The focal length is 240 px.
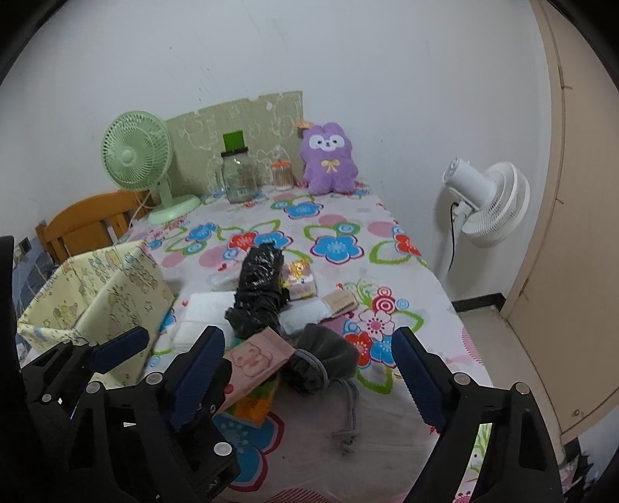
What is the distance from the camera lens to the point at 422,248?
33.54 inches

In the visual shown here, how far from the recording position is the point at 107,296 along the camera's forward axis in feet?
0.54

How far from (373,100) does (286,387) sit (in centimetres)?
72.9

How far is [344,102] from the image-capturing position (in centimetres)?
56.8

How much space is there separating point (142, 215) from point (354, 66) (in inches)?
33.38

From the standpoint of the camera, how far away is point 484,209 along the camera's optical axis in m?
0.54

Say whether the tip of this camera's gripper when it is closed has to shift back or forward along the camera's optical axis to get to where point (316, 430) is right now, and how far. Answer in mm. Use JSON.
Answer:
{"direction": "forward", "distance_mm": 24}

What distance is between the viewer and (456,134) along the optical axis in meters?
0.60

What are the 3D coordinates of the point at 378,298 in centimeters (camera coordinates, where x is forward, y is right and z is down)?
(26.9, 8.3, 3.9)

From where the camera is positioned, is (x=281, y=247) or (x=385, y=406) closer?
(x=385, y=406)

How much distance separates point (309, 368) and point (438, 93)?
32.65 inches

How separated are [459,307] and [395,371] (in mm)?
1162

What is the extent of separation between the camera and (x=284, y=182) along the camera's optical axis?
63.2cm

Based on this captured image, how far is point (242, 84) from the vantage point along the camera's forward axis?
52.5 cm

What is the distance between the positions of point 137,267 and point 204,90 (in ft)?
2.03

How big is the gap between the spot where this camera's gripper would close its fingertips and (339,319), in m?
0.12

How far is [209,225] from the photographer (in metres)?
0.49

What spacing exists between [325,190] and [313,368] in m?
0.48

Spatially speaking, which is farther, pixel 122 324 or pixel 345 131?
pixel 345 131

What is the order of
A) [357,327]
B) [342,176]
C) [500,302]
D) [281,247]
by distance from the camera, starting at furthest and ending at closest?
[500,302]
[342,176]
[281,247]
[357,327]

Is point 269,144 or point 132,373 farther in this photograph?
point 269,144

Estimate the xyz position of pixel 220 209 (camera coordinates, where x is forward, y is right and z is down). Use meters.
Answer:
(0.574, -0.223, -0.142)

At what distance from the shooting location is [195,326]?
0.22 m

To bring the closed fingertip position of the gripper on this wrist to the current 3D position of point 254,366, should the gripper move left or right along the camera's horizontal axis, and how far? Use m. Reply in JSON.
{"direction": "left", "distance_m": 0.041}

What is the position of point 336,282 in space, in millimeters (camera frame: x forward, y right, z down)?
(299, 36, 22)

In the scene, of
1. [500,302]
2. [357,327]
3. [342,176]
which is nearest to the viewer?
[357,327]

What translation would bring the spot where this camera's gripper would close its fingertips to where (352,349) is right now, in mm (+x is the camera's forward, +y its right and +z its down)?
(52, 35, 31)
